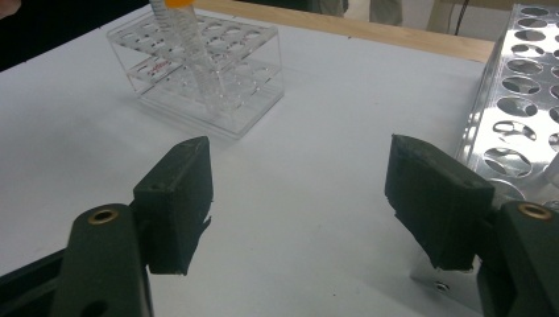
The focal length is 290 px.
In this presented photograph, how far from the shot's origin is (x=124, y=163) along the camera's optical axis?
0.261 m

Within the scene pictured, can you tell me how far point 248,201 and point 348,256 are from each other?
0.274 feet

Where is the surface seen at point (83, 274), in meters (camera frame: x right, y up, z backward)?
(-0.036, -0.021, -0.052)

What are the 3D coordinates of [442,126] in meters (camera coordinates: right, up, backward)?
(0.148, 0.029, -0.258)

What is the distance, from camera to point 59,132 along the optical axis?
11.78 inches

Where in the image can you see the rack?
(244, 102)

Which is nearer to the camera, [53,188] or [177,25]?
[177,25]

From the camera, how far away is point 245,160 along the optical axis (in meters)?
0.251

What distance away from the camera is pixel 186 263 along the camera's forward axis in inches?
3.01

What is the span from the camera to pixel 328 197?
8.59 inches

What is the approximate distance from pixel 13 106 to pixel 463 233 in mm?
460

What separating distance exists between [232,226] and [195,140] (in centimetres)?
12.6

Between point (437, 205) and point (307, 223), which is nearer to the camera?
point (437, 205)

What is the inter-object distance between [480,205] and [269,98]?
252 mm

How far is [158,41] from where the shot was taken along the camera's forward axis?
0.271 m

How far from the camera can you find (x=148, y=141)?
0.278 m

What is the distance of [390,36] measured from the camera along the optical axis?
42.1 cm
